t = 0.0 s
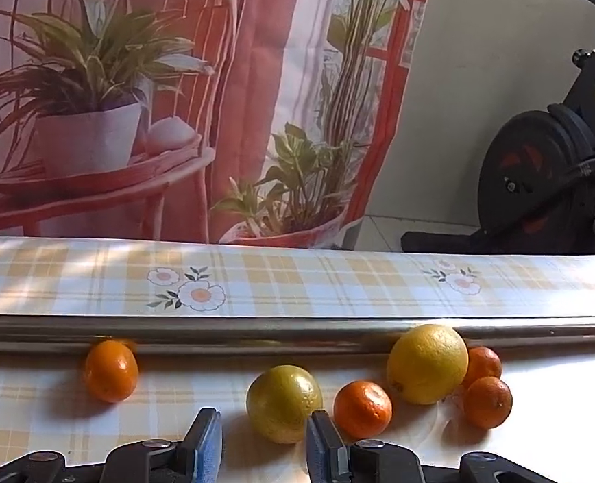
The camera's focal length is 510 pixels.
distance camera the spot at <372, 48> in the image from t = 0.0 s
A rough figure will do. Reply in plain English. I'd say 91cm.
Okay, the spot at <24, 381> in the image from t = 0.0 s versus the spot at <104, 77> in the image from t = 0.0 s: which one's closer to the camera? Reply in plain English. That would be the spot at <24, 381> in the image from t = 0.0 s.
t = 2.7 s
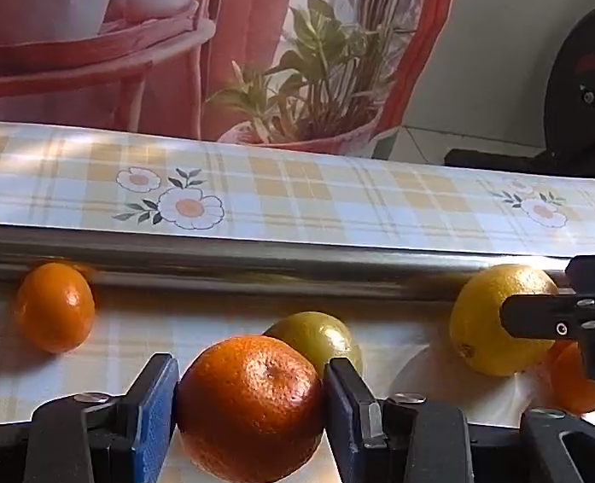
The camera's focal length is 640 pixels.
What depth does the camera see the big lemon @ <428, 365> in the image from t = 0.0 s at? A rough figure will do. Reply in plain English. I'd estimate 33cm.
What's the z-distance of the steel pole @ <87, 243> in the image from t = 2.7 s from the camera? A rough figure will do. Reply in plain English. It's roughly 29cm from the lens.
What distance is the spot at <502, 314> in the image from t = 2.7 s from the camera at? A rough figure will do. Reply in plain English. Looks like 27cm.
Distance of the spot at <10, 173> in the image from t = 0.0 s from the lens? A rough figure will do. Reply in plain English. The camera is 52cm from the spot at <10, 173> in the image from t = 0.0 s.
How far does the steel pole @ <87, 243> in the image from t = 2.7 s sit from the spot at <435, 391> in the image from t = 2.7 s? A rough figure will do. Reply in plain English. 18cm or so.
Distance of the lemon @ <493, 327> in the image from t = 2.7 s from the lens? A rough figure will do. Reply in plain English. 29cm, roughly.
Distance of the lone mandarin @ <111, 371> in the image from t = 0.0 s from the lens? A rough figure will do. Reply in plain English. Estimated at 29cm.
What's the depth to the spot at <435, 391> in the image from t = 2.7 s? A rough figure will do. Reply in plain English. 30cm or so.
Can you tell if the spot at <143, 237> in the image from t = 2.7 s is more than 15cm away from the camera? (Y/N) Y.
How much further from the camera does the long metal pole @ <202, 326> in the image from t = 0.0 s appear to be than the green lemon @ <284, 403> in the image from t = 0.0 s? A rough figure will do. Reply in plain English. That's about 6cm.
